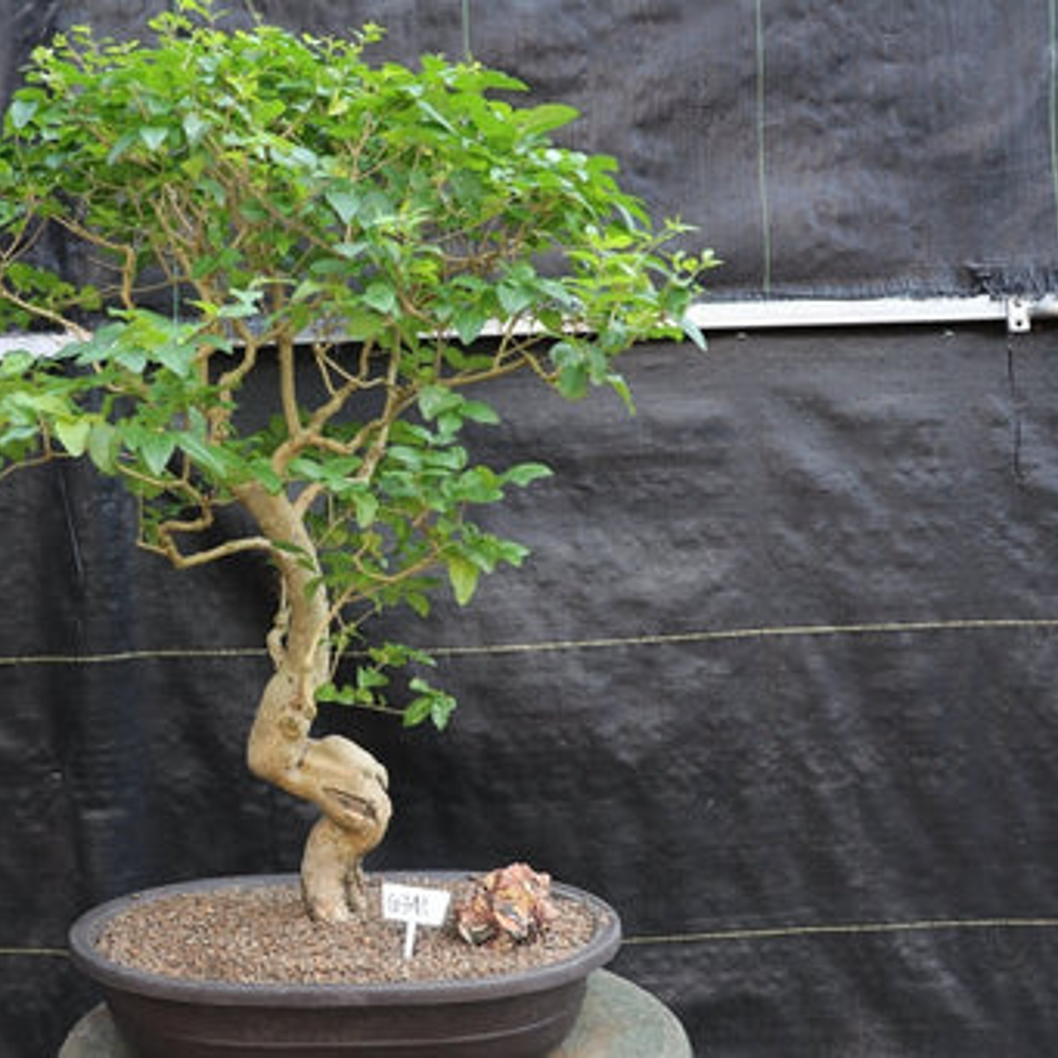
The camera is separated from the stone pedestal by 1.29 meters.
Measured from the camera, the oval ceramic pot at (342,1003) is 1.20 meters away.
The pot rim appears at a camera distance of 1.20 meters.
Of the two, point (857,581) and the thick twisted trunk at (293,721), the one nearest the camera is the thick twisted trunk at (293,721).
The camera sees point (913,833) at a depth of 1.65 meters.
The distance of the pot rim at (330,994) from the thick twisted trunk at (293,721) is about 0.21 meters.
Straight-line distance, the stone pedestal at (591,1034) to the oval ceramic pot at (342,1003): 0.19 meters.
The vector from point (1056,1) to point (913,833) has a length of 0.69 meters.
